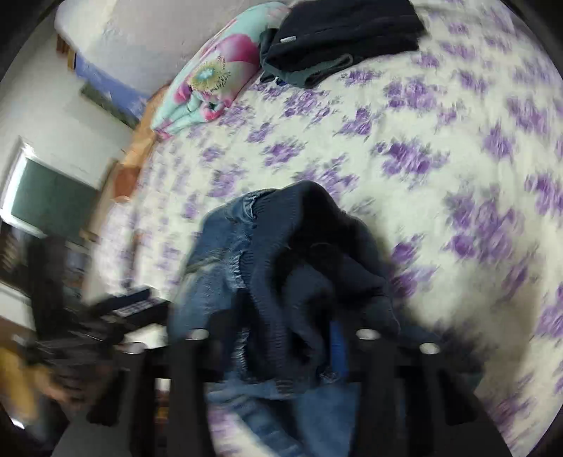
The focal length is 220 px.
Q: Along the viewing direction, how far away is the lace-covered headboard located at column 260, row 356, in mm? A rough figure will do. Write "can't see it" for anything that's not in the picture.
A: can't see it
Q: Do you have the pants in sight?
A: yes
